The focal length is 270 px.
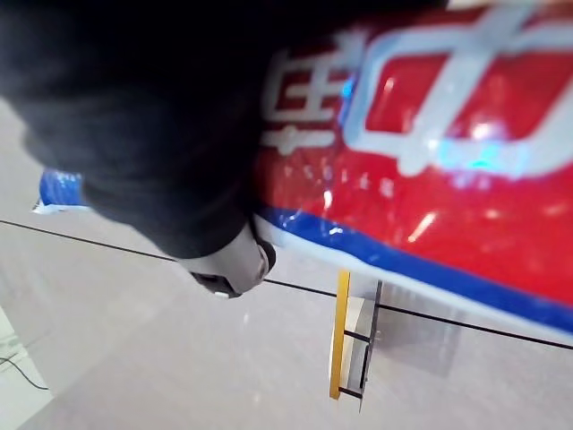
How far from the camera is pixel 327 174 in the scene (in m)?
0.064

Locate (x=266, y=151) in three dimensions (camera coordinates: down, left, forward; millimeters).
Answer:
(-19, 3, 71)

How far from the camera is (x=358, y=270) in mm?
69

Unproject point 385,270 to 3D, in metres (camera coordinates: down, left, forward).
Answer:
(0.011, -0.025, 0.064)

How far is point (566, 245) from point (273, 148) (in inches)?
2.27

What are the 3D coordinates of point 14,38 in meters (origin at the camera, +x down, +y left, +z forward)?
(-0.026, 0.036, 0.036)

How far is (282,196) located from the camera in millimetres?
76

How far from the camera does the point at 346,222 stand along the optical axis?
0.218ft

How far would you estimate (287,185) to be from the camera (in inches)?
2.87

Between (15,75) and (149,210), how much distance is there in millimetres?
33

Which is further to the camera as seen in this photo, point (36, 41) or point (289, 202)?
point (289, 202)

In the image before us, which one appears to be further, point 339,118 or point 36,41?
point 339,118

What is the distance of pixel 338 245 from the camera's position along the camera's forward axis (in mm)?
70

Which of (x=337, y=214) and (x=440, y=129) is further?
(x=337, y=214)

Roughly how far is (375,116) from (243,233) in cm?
5.4

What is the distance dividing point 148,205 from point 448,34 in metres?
0.068

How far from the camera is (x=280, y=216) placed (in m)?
0.080

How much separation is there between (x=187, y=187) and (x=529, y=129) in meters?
0.063

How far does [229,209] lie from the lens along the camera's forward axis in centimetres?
7.6

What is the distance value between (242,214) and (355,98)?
45 millimetres

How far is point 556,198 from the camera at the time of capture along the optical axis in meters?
0.037
